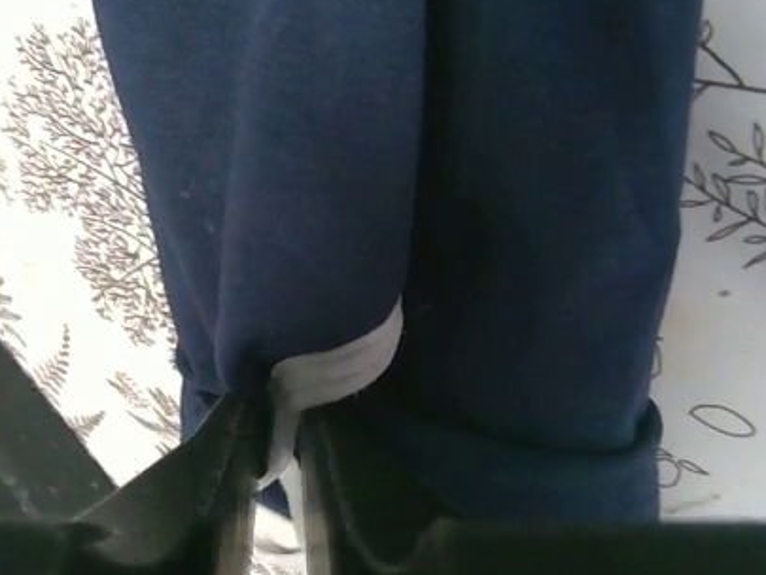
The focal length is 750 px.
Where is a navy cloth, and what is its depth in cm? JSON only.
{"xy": [401, 53], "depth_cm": 9.1}
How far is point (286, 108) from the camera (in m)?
0.098
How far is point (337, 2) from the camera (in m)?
0.091
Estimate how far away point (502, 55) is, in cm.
9.0
